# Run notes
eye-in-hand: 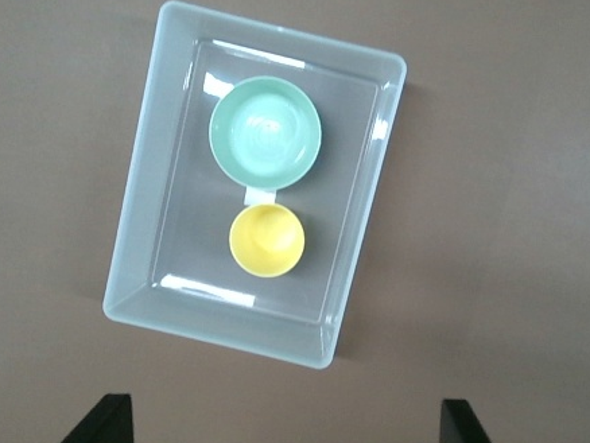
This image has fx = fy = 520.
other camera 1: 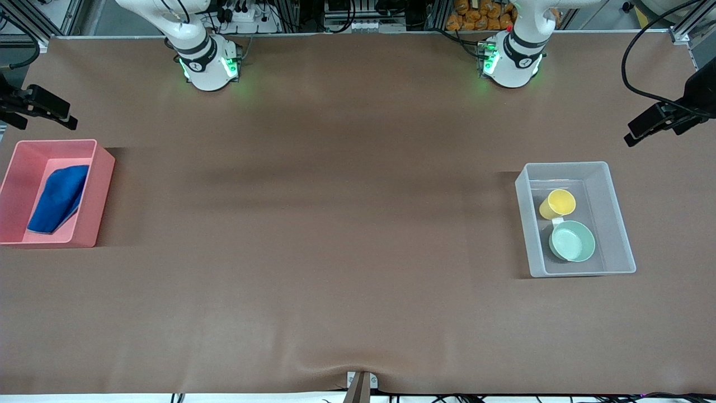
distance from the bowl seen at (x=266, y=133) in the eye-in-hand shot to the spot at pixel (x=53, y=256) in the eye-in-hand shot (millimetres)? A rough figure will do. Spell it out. Two hundred ninety-nine millimetres.
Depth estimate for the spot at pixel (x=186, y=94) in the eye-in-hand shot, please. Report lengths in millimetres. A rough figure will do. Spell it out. Six hundred thirteen millimetres.
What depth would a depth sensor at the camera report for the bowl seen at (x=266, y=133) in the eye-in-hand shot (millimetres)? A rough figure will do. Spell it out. Six hundred ten millimetres.
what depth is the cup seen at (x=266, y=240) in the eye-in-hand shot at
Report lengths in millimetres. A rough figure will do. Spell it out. Five hundred eighty-five millimetres.
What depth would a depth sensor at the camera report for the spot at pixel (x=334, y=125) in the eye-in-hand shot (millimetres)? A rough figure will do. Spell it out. Six hundred eight millimetres.
